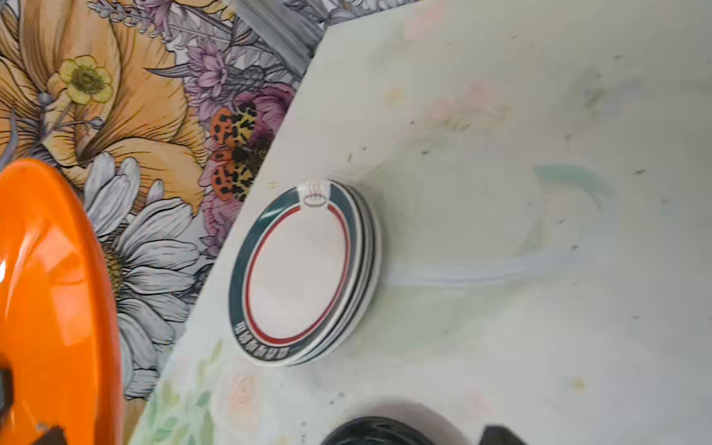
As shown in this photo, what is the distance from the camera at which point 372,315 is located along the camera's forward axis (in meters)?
0.372

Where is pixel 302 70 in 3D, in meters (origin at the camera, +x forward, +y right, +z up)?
(0.695, -0.096, 0.241)

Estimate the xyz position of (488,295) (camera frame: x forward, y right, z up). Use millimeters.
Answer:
(321, 89, -49)

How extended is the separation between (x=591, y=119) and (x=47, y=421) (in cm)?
36.3

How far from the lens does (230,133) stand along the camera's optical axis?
631 millimetres

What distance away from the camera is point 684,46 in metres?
0.313

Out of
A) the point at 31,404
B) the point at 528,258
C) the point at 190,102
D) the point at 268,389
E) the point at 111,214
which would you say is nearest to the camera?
the point at 31,404

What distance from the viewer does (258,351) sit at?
386 millimetres

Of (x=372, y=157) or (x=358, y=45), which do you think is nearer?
(x=372, y=157)

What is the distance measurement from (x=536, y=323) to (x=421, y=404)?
0.094 m

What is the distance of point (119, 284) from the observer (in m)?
0.547

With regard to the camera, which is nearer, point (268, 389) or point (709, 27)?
point (709, 27)

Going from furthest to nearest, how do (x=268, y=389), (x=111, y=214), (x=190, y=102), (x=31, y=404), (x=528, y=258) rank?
(x=190, y=102)
(x=111, y=214)
(x=268, y=389)
(x=528, y=258)
(x=31, y=404)

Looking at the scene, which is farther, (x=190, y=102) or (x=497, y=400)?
(x=190, y=102)

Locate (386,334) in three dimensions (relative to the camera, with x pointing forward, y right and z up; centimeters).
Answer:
(35.6, 2.1, -8.7)

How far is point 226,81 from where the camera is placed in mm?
612

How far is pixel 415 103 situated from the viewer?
44.5cm

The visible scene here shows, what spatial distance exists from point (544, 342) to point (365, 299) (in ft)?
0.422

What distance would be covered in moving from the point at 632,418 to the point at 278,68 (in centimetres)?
60.2

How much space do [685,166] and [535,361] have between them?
0.137m

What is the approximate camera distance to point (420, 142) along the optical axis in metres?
0.418

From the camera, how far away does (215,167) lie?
622 millimetres

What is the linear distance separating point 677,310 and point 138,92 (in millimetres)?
578
